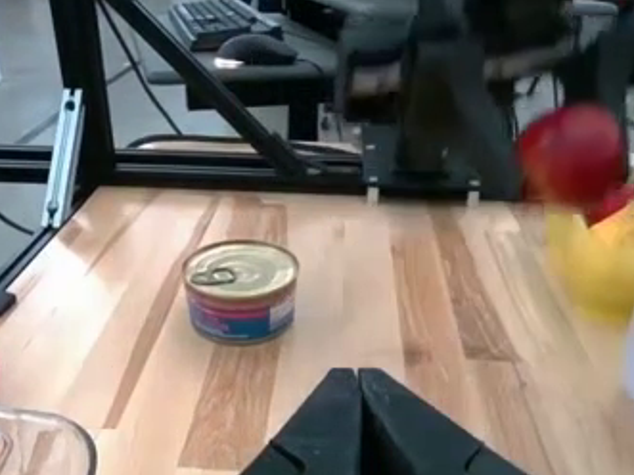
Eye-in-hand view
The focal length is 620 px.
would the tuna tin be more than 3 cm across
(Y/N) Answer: Y
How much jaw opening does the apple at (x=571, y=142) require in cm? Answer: 4.3 cm
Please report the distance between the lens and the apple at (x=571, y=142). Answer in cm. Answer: 27.1 cm
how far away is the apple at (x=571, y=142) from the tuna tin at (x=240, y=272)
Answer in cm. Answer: 25.2 cm
